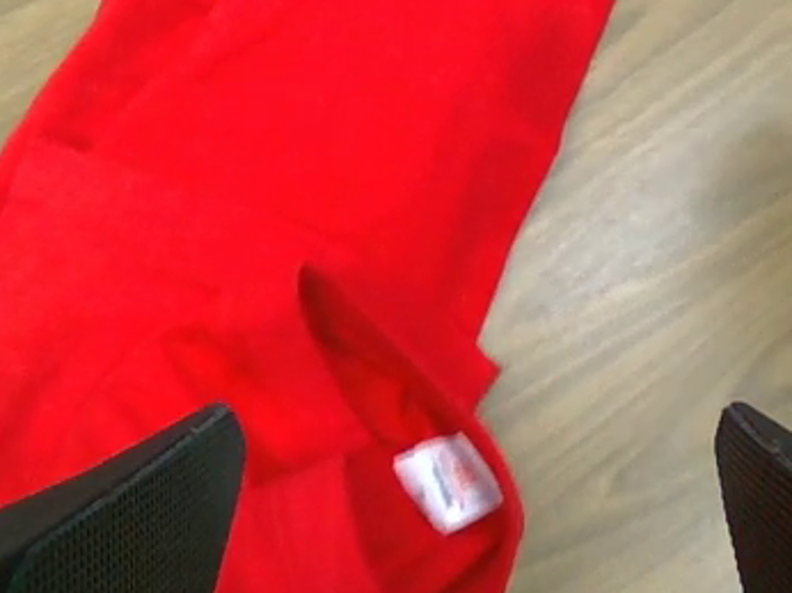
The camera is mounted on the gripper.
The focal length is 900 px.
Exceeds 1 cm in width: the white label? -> Yep
